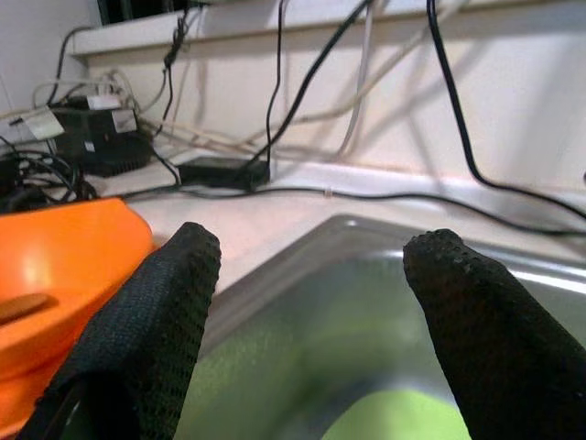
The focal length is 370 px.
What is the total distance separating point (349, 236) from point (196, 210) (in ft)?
0.66

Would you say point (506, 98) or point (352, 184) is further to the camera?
point (352, 184)

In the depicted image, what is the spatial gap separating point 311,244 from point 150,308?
292 millimetres

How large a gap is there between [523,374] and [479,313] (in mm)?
13

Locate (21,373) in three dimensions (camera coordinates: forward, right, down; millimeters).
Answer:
(166, -125, 72)

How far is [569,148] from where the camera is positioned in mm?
329

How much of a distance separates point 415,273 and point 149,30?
0.62 m

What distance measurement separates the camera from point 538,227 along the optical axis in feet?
1.12

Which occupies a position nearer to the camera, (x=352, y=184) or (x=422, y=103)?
(x=422, y=103)

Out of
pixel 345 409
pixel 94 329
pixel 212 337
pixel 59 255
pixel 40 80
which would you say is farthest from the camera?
pixel 40 80

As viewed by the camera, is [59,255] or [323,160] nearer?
[59,255]

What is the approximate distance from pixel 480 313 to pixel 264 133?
0.46m

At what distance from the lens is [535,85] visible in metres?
0.33

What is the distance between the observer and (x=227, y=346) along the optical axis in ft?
0.82

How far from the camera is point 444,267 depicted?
3.30 inches

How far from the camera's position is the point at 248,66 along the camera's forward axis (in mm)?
510

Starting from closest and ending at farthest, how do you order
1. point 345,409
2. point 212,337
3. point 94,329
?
point 94,329 < point 212,337 < point 345,409

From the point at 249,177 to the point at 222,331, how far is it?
0.28 m

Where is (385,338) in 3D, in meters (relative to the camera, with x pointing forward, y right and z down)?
(0.339, 0.086, 0.114)

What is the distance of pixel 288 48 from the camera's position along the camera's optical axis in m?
0.46

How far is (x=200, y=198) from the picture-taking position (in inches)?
19.30

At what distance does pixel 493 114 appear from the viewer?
1.161ft

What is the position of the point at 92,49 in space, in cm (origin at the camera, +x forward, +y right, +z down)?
(68.0, -37.9, -31.2)
